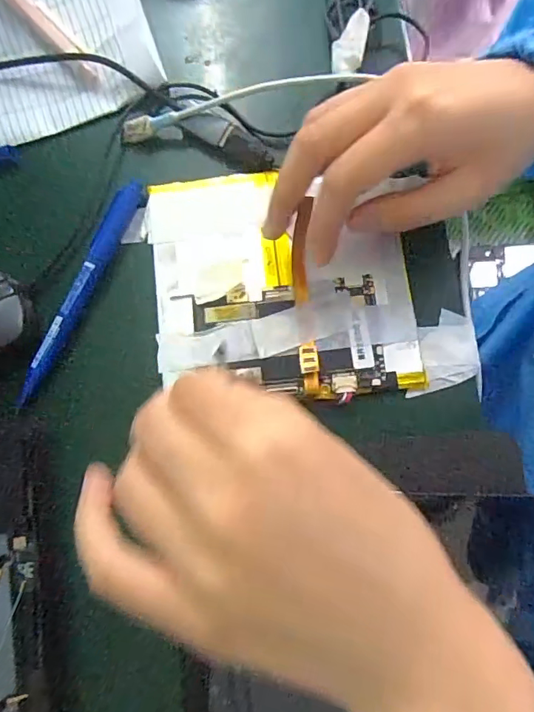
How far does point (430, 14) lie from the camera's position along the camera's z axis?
577mm

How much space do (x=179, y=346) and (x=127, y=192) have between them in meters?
0.096

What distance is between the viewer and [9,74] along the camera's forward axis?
277 mm

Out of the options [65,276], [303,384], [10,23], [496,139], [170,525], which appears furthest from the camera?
[10,23]

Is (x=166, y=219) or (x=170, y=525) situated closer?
(x=170, y=525)

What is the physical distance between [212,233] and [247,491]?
16.8 cm

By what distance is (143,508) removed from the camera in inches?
5.39

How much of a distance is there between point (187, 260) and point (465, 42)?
0.595 m

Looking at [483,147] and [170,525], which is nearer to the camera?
[170,525]

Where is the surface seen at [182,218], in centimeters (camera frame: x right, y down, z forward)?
(-4.5, -7.4, 25.5)

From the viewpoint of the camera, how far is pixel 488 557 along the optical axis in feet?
0.672

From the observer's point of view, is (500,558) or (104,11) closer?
(500,558)

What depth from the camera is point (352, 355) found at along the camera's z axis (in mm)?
233

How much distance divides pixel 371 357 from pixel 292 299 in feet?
0.159

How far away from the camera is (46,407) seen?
23.7 cm

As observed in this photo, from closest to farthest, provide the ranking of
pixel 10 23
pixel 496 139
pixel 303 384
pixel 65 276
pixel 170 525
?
pixel 170 525 < pixel 496 139 < pixel 303 384 < pixel 65 276 < pixel 10 23

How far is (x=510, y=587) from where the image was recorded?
0.197m

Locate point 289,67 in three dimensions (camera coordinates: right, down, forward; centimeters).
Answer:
(1.6, -20.9, 34.3)

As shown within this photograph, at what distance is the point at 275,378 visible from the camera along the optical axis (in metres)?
0.234

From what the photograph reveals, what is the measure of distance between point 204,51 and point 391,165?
222 mm

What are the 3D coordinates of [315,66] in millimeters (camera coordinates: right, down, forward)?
(35, -210, 342)

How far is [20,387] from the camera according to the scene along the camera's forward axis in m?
0.239

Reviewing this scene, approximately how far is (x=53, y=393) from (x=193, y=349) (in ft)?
0.244
